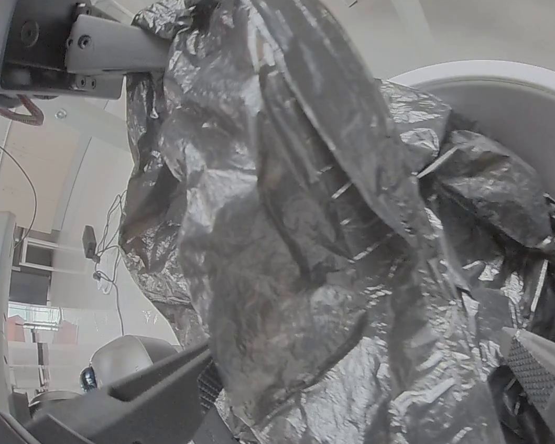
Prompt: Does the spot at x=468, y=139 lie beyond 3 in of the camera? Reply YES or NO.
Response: YES

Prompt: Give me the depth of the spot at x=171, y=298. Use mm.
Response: 153 mm

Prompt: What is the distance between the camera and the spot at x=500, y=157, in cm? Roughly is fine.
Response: 8 cm

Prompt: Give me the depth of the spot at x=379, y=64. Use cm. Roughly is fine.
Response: 43 cm

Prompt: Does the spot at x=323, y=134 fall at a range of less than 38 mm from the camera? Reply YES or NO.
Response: NO

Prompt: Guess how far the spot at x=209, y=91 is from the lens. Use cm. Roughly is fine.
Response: 8 cm

